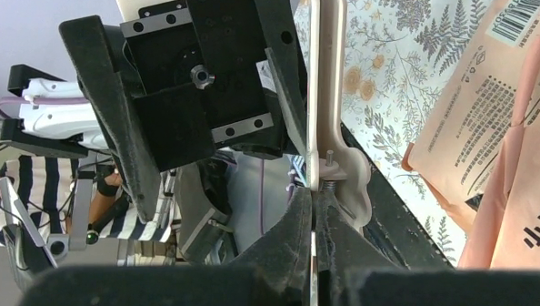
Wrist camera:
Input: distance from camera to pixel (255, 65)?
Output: 0.252 metres
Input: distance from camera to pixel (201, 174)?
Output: 0.906 metres
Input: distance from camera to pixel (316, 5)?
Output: 0.128 metres
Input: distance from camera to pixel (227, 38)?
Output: 0.245 metres
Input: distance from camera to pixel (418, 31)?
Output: 0.432 metres
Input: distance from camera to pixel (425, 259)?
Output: 0.389 metres
